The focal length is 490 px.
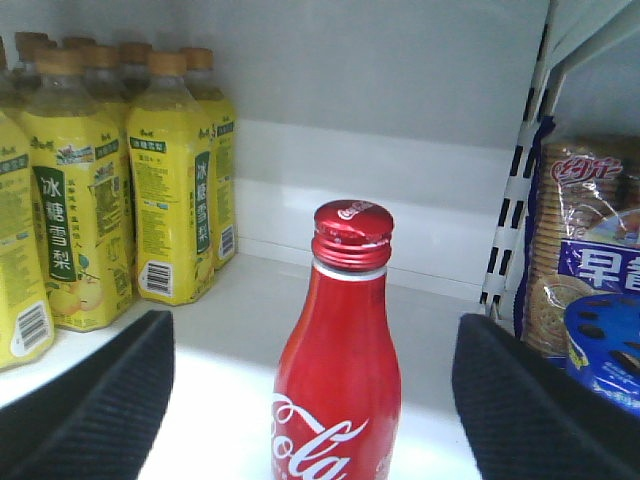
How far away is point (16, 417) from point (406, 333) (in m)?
0.386

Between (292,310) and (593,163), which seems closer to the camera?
(593,163)

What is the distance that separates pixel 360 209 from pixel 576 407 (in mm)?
101

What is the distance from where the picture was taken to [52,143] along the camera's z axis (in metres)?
0.344

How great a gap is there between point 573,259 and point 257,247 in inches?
12.36

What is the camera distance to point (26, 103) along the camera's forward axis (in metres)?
0.362

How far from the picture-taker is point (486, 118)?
1.407 ft

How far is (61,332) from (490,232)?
380 millimetres

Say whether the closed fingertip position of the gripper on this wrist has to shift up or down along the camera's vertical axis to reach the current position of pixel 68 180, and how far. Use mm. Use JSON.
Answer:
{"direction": "up", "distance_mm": 62}

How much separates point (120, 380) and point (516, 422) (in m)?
0.071

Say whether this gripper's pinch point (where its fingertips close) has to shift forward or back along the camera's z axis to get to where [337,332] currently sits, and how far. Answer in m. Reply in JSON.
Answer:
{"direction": "forward", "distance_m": 0.054}

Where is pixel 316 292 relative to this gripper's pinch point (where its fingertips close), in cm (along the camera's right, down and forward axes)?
(-0.1, -0.6, 5.5)

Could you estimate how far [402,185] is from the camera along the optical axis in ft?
1.555

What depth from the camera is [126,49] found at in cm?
46.0

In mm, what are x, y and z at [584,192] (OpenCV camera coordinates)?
(189, -24, 357)

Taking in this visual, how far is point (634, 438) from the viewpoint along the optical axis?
0.229ft

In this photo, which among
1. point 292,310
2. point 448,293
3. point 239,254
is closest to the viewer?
point 292,310

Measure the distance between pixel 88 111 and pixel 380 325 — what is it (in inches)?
11.23

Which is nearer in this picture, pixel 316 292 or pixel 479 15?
pixel 316 292

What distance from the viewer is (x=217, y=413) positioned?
1.086ft

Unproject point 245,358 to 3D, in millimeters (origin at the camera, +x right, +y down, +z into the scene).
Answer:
(-57, 103, 386)

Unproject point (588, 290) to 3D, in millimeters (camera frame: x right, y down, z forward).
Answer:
(193, 46, 359)

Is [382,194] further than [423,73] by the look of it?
Yes

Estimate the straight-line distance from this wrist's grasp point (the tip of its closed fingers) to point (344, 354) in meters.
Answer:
0.058

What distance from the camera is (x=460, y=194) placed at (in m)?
0.461

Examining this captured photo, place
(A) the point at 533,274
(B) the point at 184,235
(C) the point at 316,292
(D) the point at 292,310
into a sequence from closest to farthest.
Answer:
(C) the point at 316,292, (A) the point at 533,274, (B) the point at 184,235, (D) the point at 292,310

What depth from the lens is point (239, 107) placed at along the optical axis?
49.6cm
